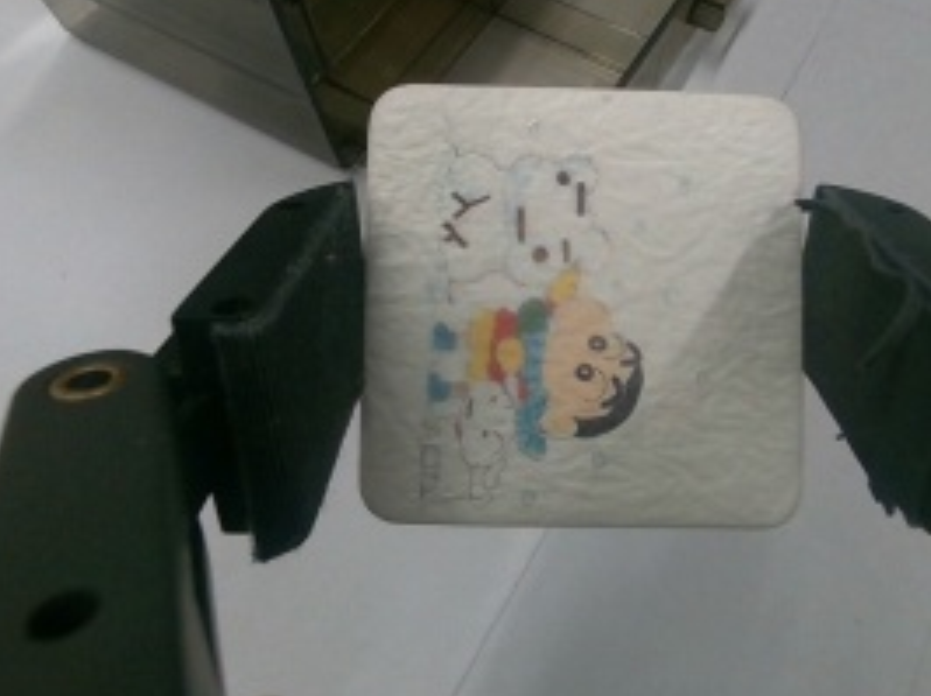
breadth of the square cartoon coaster seen at (579, 400) (cm):
6.0
the square cartoon coaster seen at (579, 400) z distance from camera (cm):
10.5
